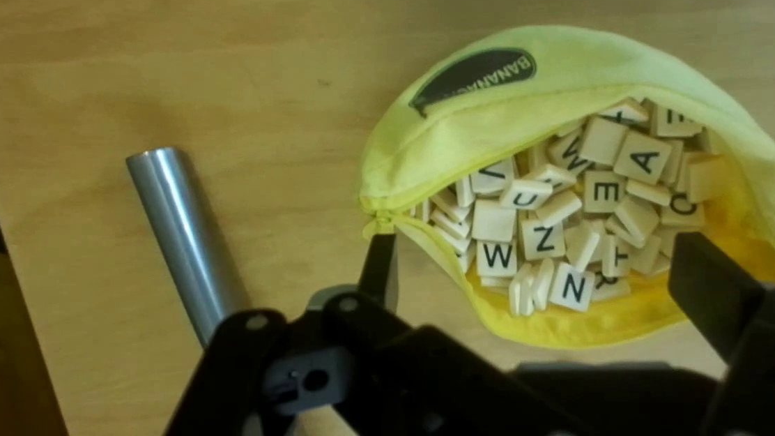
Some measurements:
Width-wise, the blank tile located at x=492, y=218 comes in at 2 centimetres.
